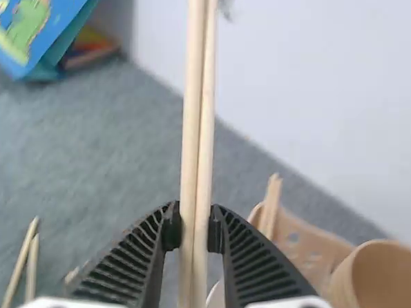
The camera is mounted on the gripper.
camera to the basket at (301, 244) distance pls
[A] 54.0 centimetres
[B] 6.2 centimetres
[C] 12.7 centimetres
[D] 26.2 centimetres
[D] 26.2 centimetres
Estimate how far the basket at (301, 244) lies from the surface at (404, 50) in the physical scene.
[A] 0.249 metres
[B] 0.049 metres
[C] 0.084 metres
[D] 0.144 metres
[A] 0.249 metres
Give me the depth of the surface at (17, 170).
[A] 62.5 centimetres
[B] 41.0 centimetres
[B] 41.0 centimetres
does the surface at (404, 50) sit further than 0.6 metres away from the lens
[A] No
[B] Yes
[A] No
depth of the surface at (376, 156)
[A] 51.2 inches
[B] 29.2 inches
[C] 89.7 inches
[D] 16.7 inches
[D] 16.7 inches
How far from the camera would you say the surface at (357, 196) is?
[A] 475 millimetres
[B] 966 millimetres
[A] 475 millimetres
